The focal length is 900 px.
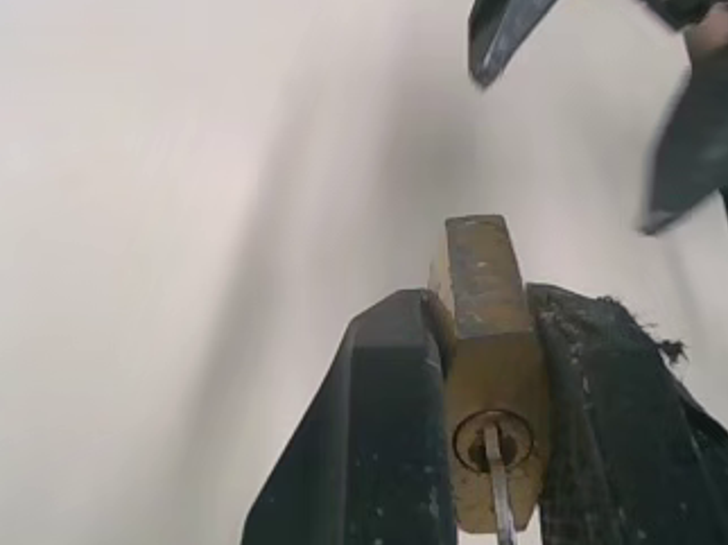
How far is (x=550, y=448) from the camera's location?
8.9 centimetres

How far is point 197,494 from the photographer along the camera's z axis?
21.2 centimetres

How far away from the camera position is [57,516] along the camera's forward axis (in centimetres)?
19.8

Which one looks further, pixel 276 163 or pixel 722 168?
pixel 276 163

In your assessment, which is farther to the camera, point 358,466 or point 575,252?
point 575,252

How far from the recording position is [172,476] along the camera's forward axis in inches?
8.41

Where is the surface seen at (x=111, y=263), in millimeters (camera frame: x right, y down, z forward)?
(-71, -3, 255)

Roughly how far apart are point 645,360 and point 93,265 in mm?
202

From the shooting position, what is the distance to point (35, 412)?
215 millimetres

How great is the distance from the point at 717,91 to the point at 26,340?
174 mm

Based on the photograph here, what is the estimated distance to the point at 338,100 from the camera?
1.147ft

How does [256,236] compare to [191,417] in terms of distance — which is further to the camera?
[256,236]

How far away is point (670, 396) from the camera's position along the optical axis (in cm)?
7.4

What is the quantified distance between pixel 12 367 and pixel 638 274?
0.22 m

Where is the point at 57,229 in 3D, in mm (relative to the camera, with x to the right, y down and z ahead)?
(-88, -12, 259)

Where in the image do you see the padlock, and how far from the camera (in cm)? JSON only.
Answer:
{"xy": [487, 353], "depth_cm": 8.5}

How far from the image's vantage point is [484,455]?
90 mm

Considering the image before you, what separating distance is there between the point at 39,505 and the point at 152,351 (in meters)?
0.05
